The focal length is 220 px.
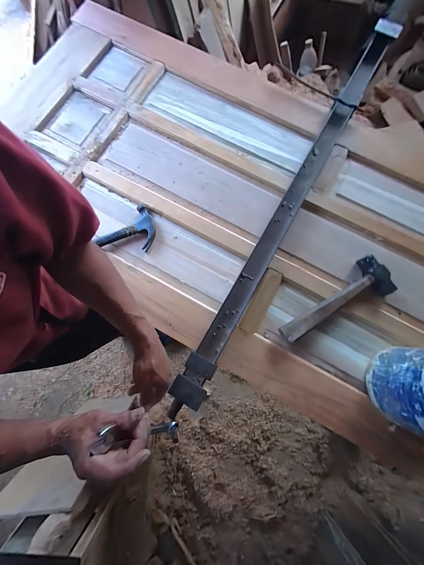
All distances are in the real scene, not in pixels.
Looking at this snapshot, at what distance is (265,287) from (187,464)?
3.481ft

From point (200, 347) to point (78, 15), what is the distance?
1.171m

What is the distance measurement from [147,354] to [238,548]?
4.296 feet

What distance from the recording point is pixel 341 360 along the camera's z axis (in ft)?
1.743

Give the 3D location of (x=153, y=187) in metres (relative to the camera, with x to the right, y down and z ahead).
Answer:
(-0.166, -0.270, 0.615)

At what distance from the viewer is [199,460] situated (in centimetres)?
108.1

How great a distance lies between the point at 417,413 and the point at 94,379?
1.296m

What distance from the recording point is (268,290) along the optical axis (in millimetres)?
554

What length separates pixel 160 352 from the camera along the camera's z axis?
1.228ft

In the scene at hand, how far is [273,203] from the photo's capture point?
1.932 ft

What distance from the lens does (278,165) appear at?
61.8 cm

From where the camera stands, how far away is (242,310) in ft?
1.730

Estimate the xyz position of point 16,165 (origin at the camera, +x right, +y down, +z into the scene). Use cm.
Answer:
(-16.5, -9.9, 18.4)

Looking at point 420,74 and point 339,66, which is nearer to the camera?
point 420,74

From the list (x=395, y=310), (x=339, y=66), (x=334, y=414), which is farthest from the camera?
(x=339, y=66)

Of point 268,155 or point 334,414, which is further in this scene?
point 268,155

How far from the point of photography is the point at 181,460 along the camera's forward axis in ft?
3.539

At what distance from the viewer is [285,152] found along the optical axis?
2.052ft

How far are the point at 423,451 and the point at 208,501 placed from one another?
0.991m

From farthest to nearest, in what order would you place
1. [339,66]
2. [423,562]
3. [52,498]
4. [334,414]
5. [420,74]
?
[339,66] → [420,74] → [423,562] → [52,498] → [334,414]

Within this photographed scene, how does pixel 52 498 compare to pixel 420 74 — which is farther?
pixel 420 74

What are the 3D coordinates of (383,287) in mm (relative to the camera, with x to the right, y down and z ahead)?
(428, 14, 543)

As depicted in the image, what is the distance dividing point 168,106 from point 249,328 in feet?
2.327
